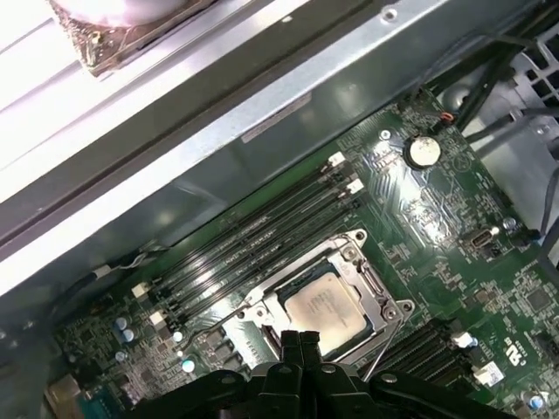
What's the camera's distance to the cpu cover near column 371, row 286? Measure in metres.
I'd estimate 0.22 m.

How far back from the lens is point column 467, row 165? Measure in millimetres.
Estimated at 231 mm.

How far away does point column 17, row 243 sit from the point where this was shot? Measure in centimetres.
It's 8 cm away.

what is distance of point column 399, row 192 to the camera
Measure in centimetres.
Somewhere near 23 cm.

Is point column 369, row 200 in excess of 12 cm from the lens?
Yes

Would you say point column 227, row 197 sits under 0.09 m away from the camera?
No

